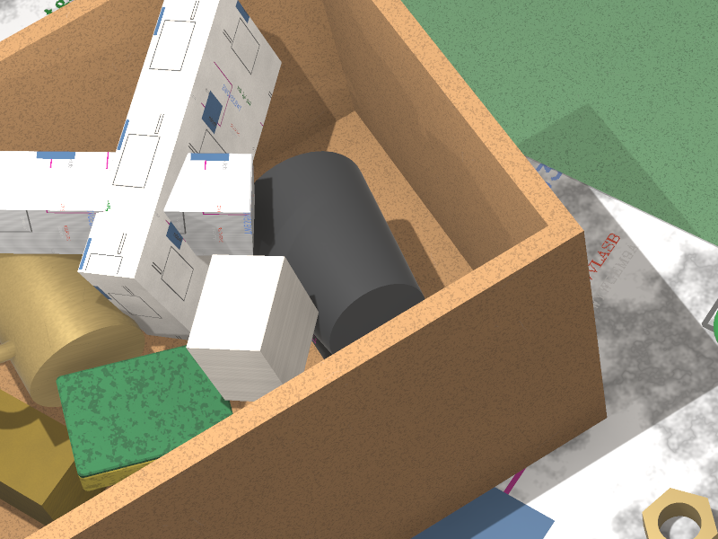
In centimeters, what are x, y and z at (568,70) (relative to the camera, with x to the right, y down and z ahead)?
(27.1, -25.7, 239.1)

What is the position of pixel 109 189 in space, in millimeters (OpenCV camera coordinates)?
(-136, -43, 1007)

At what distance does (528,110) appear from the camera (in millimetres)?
2371

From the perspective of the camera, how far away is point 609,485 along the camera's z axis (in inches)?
43.23

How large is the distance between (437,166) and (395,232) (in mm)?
107

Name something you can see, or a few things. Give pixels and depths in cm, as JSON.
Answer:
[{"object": "block", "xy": [251, 325], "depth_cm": 95.8}, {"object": "cup", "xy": [334, 244], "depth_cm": 102.8}]

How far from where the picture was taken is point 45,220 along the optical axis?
3.315 ft

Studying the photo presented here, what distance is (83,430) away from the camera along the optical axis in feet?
3.330

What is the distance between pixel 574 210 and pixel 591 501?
20.3cm

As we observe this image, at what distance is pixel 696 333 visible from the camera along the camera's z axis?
1.138 meters

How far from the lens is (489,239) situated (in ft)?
3.565

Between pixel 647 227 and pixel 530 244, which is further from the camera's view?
pixel 647 227

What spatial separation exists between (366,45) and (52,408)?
1.016 feet

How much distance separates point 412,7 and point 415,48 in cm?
149.7

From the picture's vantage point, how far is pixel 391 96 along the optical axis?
44.20 inches

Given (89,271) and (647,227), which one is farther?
(647,227)

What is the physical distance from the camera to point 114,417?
3.342 feet

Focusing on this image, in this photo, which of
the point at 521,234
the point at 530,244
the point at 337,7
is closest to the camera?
the point at 530,244
